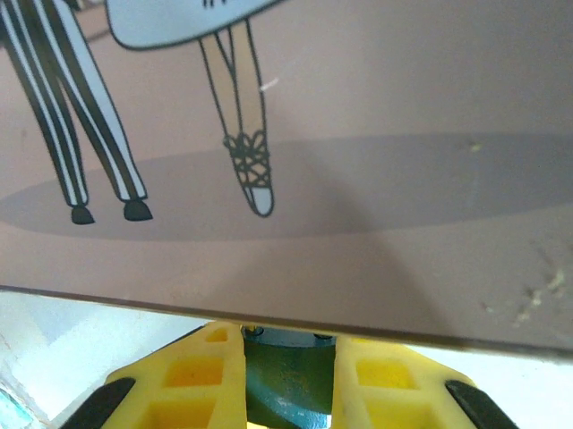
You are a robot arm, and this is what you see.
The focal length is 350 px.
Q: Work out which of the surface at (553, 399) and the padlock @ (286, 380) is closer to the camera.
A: the padlock @ (286, 380)
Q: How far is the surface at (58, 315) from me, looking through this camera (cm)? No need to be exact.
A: about 28 cm
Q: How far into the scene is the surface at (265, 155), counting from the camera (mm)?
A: about 42 mm
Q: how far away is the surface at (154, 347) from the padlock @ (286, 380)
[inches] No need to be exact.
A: about 7 in
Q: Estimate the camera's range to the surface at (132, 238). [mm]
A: about 56 mm
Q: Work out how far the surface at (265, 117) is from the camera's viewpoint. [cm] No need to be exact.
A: about 4 cm
